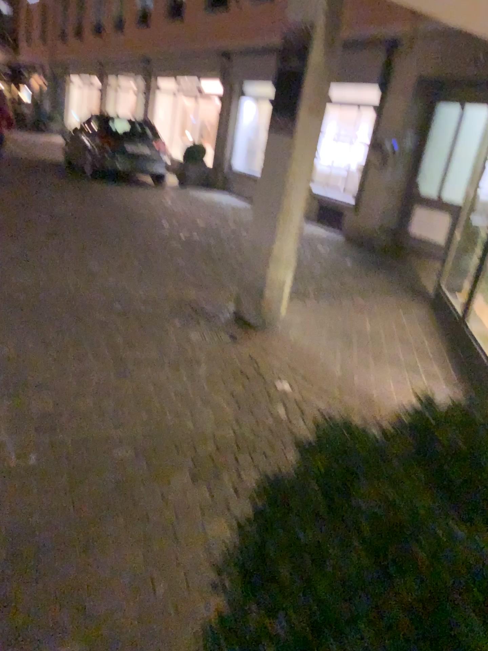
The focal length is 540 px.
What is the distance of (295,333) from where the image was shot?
398cm

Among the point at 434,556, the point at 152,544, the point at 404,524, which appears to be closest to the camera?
the point at 434,556

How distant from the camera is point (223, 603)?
4.53 ft

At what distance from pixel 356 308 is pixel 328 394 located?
194cm

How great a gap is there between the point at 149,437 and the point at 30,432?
51cm

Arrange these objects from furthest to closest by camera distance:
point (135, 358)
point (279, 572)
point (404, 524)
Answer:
point (135, 358) → point (279, 572) → point (404, 524)

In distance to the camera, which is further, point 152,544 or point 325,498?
point 152,544

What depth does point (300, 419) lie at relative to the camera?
2.78m

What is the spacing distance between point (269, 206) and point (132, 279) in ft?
5.03

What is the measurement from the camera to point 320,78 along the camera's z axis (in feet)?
11.4

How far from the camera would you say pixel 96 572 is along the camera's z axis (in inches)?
65.6

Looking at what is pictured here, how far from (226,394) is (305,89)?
6.72 feet

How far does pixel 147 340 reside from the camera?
3441 mm

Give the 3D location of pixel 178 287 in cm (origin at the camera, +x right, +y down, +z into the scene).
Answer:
(-56, -27, 466)

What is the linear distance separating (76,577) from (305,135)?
292cm

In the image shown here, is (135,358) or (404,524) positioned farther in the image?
(135,358)

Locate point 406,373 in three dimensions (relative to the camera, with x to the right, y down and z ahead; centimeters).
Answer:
(107, 36, 354)

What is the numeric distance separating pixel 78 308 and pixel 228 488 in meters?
2.19

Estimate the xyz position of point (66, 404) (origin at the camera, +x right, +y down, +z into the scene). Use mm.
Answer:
(-846, 410, 2588)

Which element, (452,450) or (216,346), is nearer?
(452,450)

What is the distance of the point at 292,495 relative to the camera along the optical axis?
35.3 inches

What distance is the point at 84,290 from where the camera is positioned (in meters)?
4.27

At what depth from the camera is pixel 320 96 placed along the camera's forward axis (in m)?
3.51
